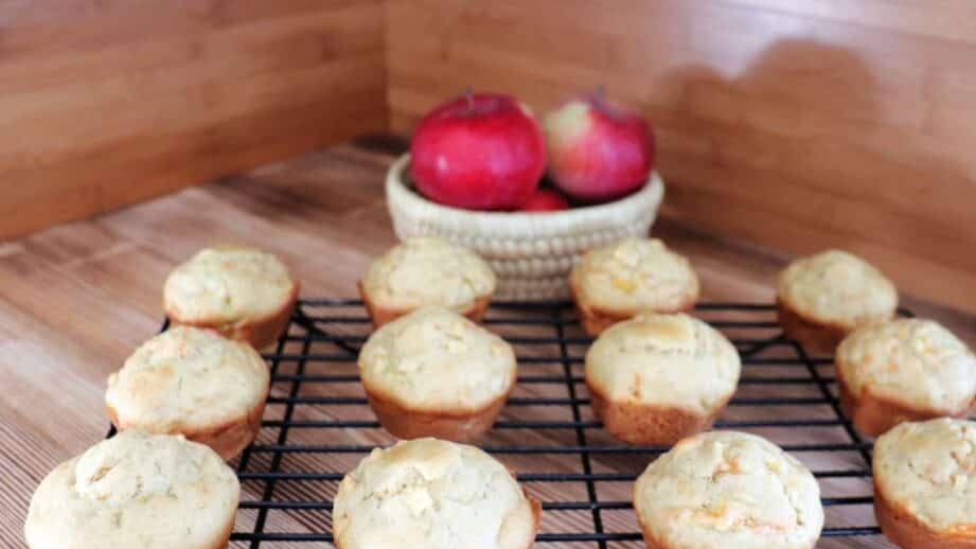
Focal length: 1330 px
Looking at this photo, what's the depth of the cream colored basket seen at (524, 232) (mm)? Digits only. 684
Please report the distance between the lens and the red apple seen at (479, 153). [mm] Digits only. 682
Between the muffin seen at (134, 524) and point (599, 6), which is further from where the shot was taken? point (599, 6)
